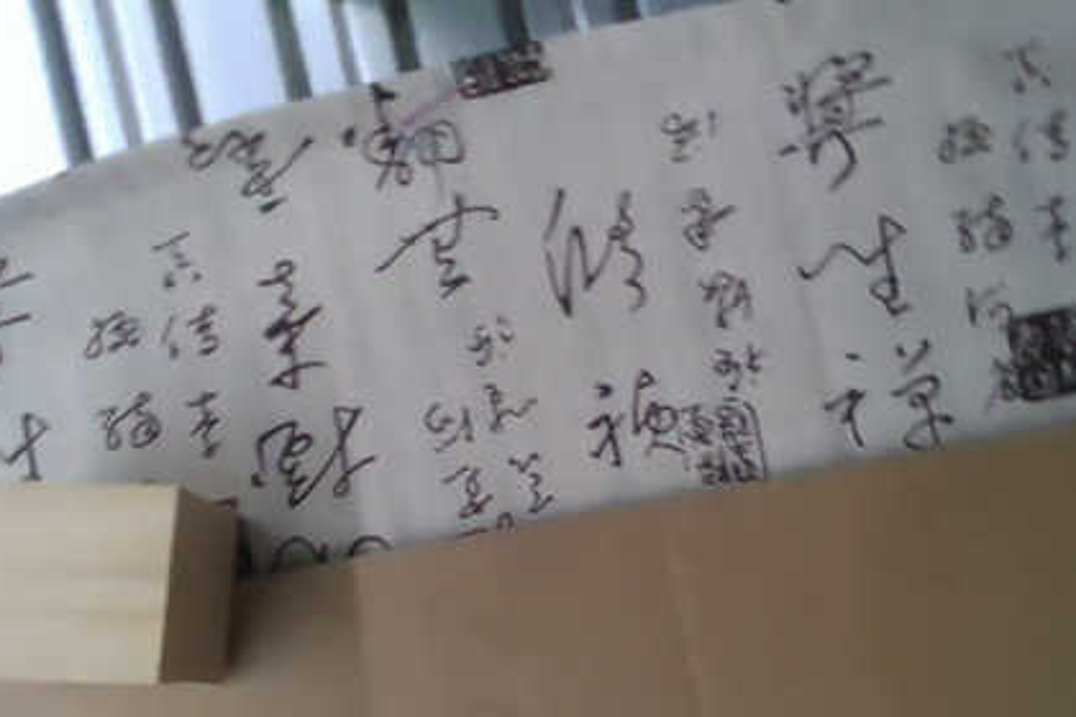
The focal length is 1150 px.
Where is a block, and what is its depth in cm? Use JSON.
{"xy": [98, 592], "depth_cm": 34.0}
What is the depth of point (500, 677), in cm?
39.9
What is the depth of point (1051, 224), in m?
0.411
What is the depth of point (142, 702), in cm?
39.7
